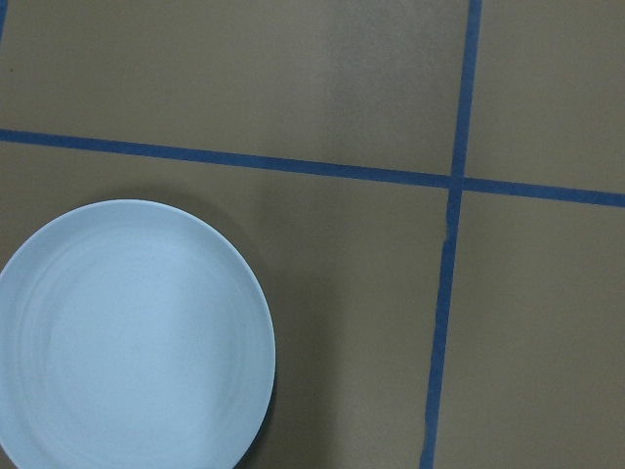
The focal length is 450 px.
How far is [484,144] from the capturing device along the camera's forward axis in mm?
353

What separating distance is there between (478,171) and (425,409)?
0.187m

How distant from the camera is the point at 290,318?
0.357 m

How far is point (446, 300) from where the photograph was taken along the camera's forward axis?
34.7 centimetres

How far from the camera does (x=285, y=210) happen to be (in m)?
0.362

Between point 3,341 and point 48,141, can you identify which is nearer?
point 3,341

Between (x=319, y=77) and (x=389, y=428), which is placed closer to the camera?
(x=389, y=428)

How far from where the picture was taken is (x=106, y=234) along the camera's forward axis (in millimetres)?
360

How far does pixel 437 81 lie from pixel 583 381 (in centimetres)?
25.4

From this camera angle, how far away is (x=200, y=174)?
37.0 centimetres

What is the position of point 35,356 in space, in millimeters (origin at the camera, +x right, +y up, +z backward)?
(-223, -99, -361)

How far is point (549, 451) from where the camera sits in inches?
13.12

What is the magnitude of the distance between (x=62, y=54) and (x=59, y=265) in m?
0.182

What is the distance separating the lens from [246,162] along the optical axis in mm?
367

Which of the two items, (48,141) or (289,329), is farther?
(48,141)

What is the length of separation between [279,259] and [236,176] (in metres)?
0.076

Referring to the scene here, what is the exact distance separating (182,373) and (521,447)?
26.4cm

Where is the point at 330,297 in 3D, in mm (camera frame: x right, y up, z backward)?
(13, -51, -355)

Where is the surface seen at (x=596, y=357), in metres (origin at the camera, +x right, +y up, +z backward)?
(0.210, -0.093, -0.335)

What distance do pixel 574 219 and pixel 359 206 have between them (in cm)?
16.3

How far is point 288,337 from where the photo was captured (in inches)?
14.03
